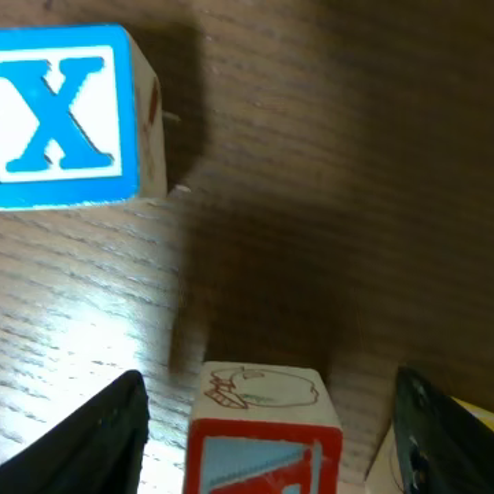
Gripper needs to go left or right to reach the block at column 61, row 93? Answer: left
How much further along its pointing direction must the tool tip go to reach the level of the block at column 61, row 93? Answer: 8 millimetres
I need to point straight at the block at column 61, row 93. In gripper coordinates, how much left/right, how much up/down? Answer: left: 34 millimetres; up: 63 millimetres
